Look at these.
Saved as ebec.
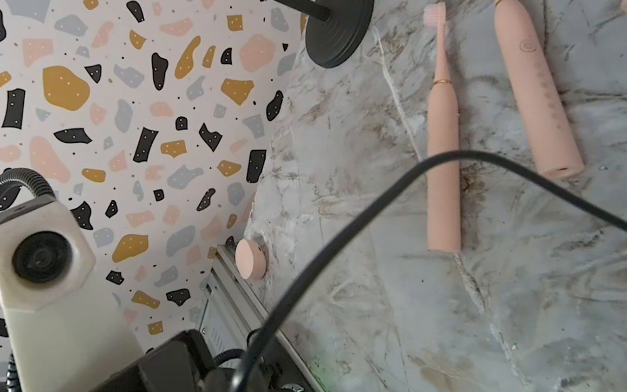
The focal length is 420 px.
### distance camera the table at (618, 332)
~29.0 centimeters

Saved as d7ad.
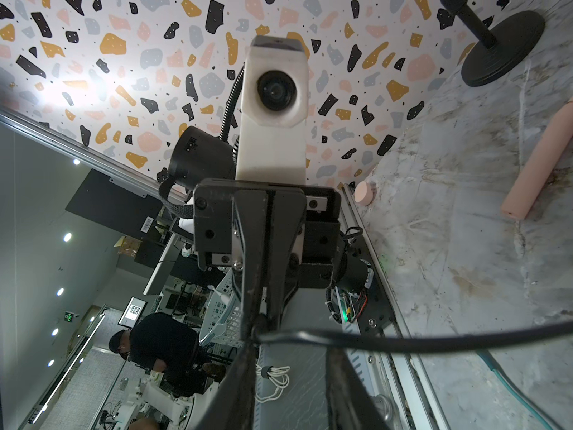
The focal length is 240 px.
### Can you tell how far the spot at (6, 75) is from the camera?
~57.5 centimeters

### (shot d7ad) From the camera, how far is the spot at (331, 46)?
~54.1 centimeters

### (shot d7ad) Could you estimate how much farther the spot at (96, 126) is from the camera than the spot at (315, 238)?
~45.9 centimeters

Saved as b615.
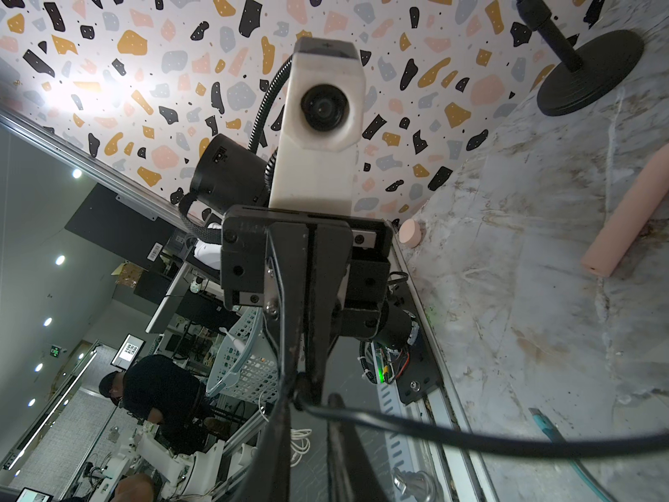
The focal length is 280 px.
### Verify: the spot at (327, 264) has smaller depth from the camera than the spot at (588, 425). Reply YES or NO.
YES

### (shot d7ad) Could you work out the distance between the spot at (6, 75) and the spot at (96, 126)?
~19.5 centimeters

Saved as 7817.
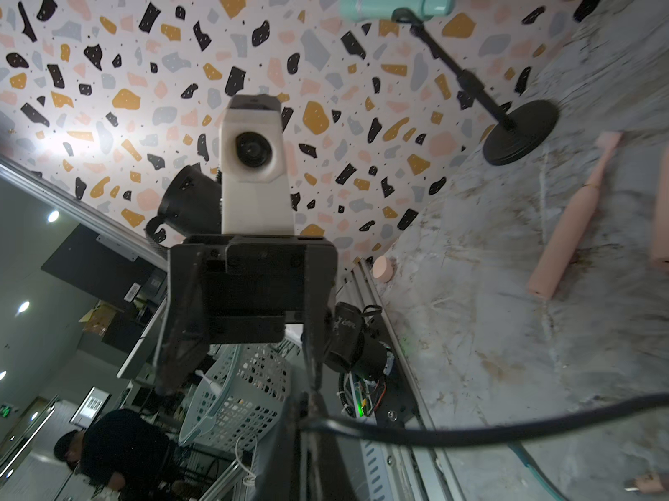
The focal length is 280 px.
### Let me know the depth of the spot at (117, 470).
~193.1 centimeters

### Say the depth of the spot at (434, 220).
~59.8 centimeters

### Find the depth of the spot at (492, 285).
~41.4 centimeters

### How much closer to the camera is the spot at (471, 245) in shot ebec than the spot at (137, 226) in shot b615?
39.9 centimeters

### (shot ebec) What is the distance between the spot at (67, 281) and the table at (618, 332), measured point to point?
~30.3 centimeters

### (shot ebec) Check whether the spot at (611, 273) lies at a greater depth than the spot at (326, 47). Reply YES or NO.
NO

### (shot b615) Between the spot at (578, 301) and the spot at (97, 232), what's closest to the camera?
the spot at (578, 301)

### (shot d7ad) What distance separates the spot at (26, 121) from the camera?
~61.0 centimeters

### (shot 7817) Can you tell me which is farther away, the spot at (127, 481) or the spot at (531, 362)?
the spot at (127, 481)

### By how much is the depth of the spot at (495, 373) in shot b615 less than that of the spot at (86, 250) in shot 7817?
36.4 centimeters

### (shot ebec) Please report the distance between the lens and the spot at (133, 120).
~58.6 centimeters

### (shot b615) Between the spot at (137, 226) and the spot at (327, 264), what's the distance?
~85.5 centimeters

